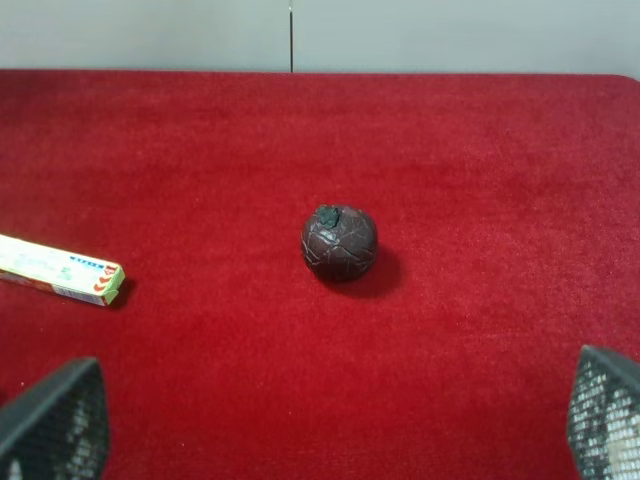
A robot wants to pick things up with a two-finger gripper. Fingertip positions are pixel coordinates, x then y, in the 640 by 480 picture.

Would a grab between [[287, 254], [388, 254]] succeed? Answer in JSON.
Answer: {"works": true}

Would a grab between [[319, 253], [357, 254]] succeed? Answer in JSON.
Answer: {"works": false, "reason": "too_narrow"}

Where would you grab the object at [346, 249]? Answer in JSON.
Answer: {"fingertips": [[286, 247], [389, 256]]}

